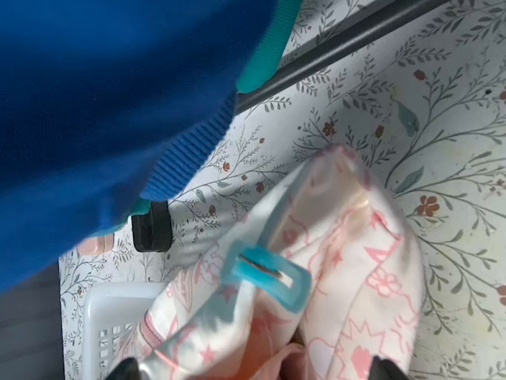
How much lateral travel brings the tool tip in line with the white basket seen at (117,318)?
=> About 16.9 centimeters to the left, I think.
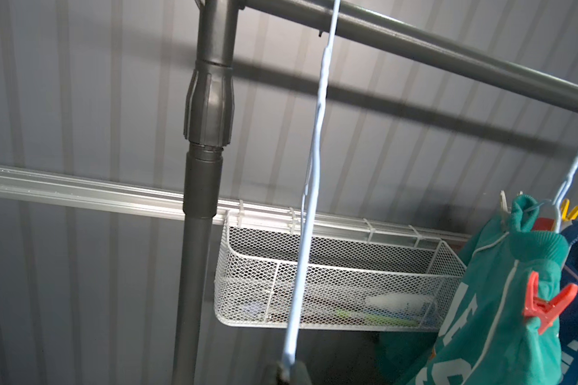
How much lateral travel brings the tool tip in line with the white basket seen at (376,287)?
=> About 15.5 centimeters to the right, I think.
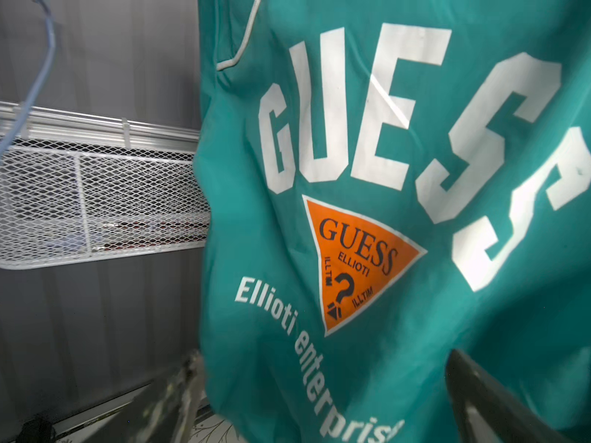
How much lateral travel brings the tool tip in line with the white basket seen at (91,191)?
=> About 24.3 centimeters to the left, I think.
